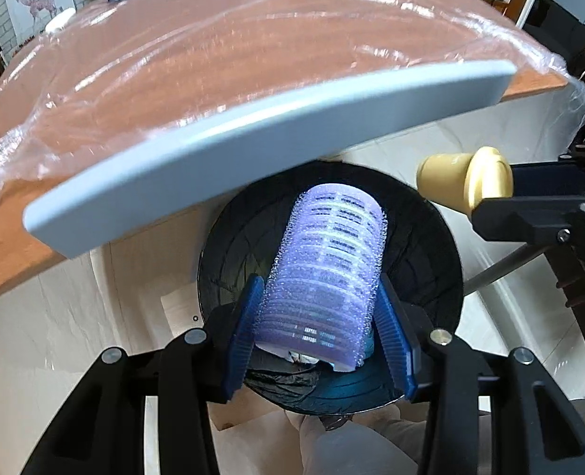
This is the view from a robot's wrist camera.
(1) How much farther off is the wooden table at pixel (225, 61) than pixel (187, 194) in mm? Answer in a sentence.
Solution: It's 30 millimeters farther away.
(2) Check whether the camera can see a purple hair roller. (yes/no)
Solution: Yes.
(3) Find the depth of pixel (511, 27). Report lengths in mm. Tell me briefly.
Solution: Approximately 208 millimeters.
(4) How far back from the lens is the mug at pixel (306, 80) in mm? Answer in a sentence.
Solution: I don't see any mug in this image.
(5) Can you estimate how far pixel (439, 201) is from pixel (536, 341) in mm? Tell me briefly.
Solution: Estimated: 1156 millimeters.
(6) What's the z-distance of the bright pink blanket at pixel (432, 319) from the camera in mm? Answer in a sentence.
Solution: No bright pink blanket in view, so I can't say.
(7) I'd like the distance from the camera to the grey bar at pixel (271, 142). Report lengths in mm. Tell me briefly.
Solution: Approximately 113 millimeters.
